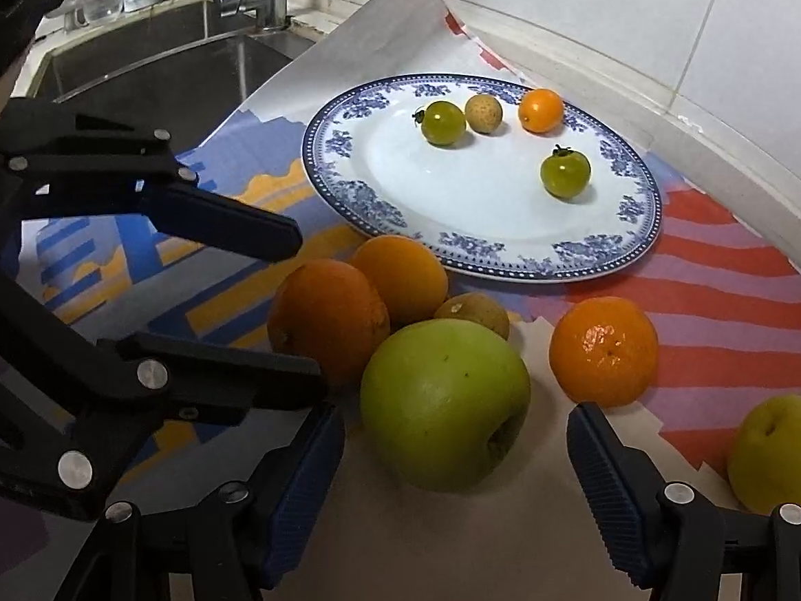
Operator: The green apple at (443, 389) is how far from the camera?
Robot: 10.2 centimeters
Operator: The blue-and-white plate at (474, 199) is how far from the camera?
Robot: 22.2 centimeters
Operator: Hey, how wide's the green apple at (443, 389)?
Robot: 4.6 centimeters
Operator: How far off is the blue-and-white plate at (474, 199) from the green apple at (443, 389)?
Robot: 14.1 centimeters
